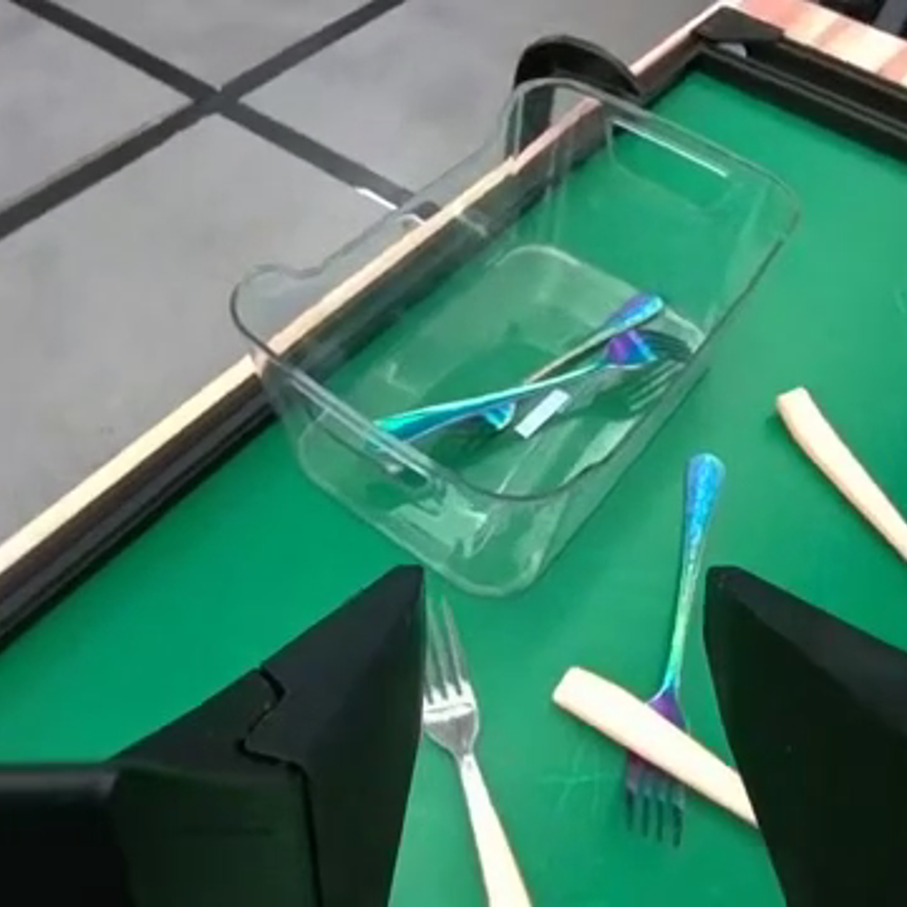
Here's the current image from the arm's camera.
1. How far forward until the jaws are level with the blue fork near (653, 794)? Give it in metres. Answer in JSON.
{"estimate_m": 0.172}
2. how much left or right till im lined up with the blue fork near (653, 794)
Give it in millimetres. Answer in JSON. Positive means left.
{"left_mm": -56}
